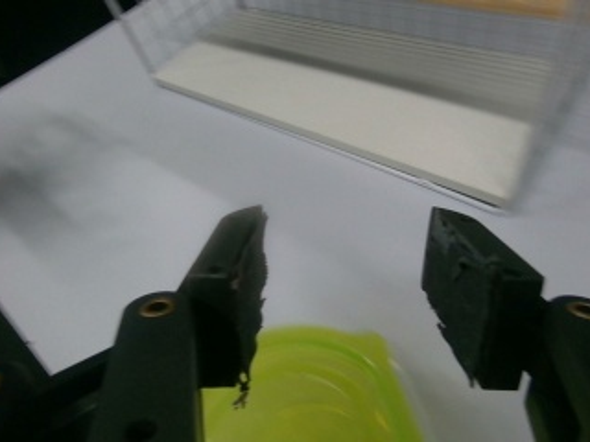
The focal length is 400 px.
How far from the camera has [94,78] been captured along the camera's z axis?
1.674ft

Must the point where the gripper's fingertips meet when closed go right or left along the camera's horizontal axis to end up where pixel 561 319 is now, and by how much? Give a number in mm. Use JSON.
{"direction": "right", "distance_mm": 32}

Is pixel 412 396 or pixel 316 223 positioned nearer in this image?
pixel 412 396

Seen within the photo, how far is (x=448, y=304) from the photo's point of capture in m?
0.087

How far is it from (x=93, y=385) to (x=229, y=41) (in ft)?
1.524

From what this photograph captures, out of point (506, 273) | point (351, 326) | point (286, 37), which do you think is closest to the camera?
point (506, 273)

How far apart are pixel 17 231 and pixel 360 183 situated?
0.302m

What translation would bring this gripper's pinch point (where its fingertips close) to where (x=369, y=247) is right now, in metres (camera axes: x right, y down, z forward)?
(0.038, 0.011, 0.156)

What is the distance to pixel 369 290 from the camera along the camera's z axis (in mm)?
249

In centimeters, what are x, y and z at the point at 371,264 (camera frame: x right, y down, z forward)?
(5.0, 2.8, 26.0)

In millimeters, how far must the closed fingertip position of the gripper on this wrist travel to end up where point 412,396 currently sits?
137

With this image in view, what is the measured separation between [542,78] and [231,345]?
341mm

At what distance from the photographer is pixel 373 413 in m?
0.151

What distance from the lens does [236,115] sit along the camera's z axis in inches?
15.44

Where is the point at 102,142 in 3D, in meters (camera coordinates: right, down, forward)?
(-0.198, -0.081, 0.416)

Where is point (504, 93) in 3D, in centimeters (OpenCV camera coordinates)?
(16.4, -10.1, 30.9)

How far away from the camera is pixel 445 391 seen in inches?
8.06

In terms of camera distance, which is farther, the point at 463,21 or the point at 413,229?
the point at 463,21

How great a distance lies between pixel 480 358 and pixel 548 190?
0.237 m

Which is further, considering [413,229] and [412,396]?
[413,229]

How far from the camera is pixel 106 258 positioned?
12.38 inches

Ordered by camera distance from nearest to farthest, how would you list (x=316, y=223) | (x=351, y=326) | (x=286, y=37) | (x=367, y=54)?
(x=351, y=326)
(x=316, y=223)
(x=367, y=54)
(x=286, y=37)

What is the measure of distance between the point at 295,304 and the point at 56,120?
38.4cm

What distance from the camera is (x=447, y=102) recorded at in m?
0.317

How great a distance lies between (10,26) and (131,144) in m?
0.543

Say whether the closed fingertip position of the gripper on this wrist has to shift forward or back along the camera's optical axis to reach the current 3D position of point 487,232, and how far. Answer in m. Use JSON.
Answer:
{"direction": "back", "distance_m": 0.028}

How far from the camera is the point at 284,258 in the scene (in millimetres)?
278
